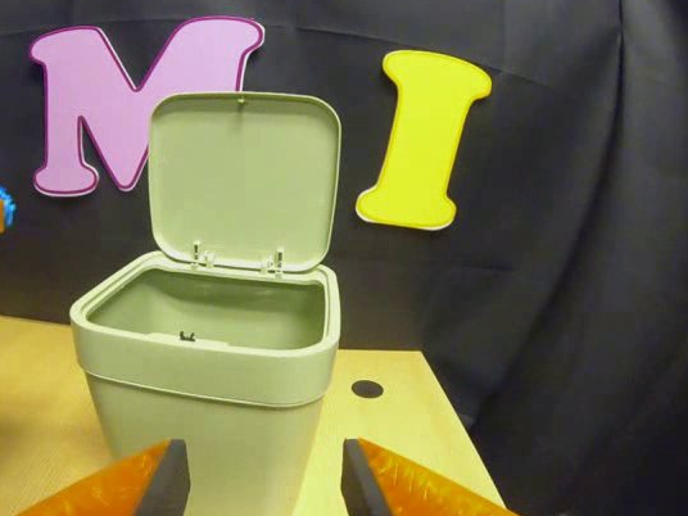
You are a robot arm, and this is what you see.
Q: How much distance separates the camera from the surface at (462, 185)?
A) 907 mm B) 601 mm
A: B
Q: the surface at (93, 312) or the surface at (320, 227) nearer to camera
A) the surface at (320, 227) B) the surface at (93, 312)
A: B
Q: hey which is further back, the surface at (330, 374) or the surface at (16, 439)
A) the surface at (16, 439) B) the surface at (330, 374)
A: A
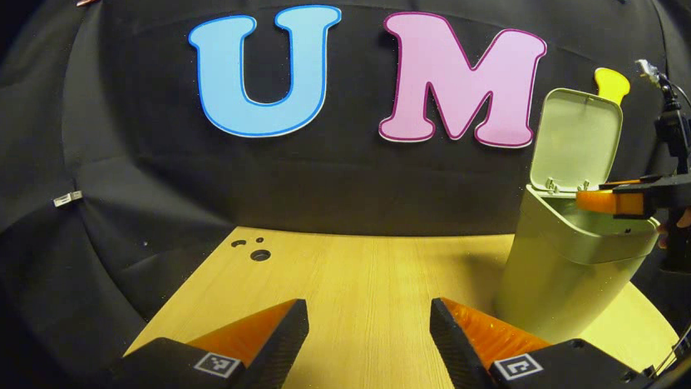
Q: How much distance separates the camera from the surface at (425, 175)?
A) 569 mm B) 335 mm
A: A
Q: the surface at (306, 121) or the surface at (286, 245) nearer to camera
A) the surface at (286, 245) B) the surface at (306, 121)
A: B
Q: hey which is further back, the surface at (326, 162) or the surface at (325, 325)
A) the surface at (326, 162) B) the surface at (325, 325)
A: A
